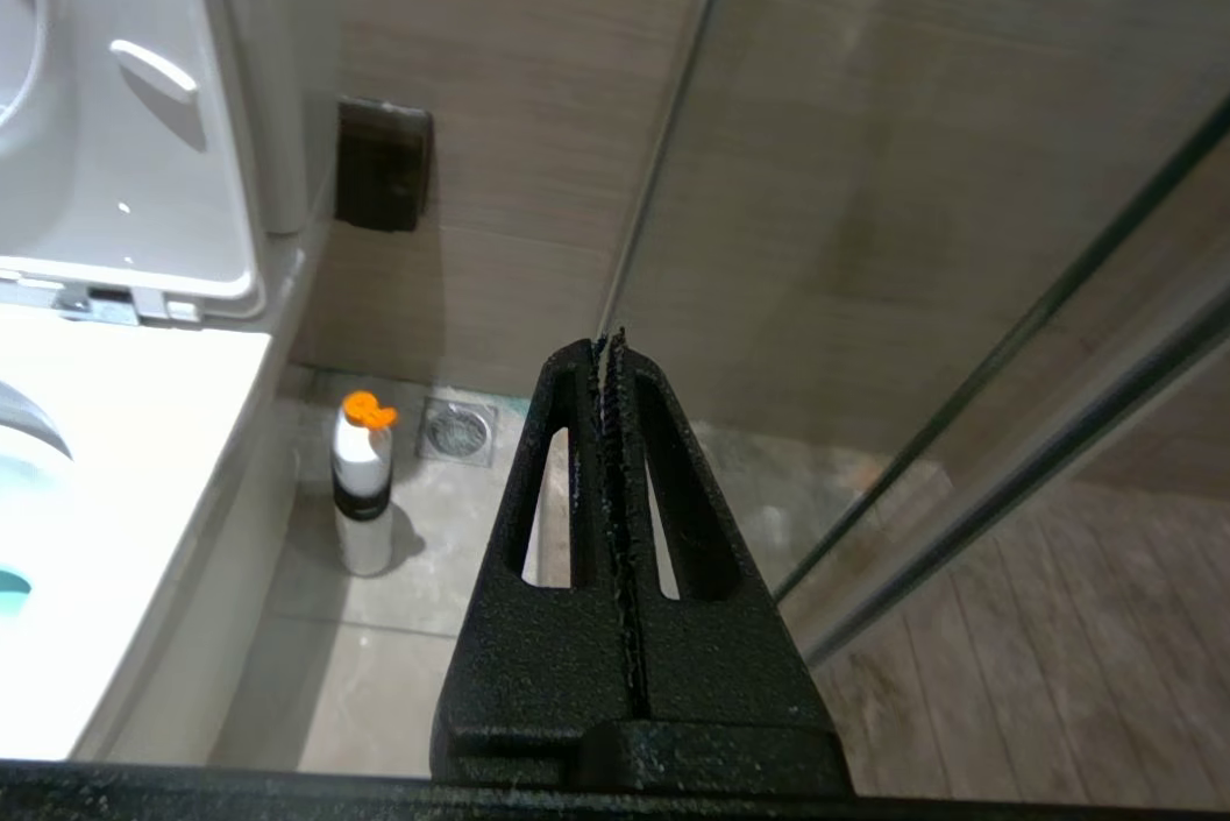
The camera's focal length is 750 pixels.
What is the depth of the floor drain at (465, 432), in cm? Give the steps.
True size ~ 9.3 cm
Opposite edges: (421, 426), (490, 436)
Size in the image = sqrt((490 - 421)**2 + (436 - 426)**2) = 70 px
Distance = focal length * true size / size in the image = 750 * 9.3 / 70 = 99.6 cm
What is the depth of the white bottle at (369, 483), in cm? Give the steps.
True size ~ 5.4 cm
Opposite edges: (333, 482), (390, 484)
Size in the image = sqrt((390 - 333)**2 + (484 - 482)**2) = 57 px
Distance = focal length * true size / size in the image = 750 * 5.4 / 57 = 71.1 cm
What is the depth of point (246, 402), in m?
0.479
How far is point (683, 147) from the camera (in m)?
0.668
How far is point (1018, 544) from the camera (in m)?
1.002
